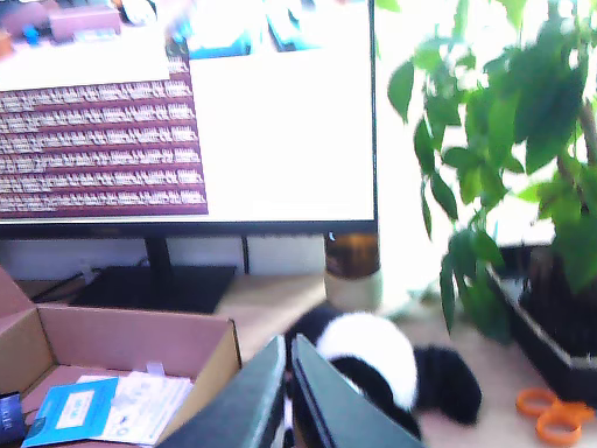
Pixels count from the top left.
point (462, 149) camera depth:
48.2 cm
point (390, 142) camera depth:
60.2 cm
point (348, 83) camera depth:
46.0 cm
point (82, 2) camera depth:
45.9 cm
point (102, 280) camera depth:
68.2 cm
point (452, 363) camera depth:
46.1 cm
